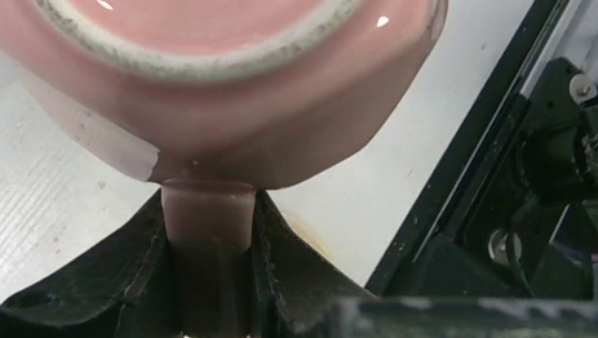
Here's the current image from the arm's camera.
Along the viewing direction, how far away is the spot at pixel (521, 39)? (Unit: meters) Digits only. 0.505
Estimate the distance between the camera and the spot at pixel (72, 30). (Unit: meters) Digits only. 0.073
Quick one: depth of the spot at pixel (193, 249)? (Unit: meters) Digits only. 0.107
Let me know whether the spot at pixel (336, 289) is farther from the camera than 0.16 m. No
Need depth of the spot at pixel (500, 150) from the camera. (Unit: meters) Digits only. 0.476
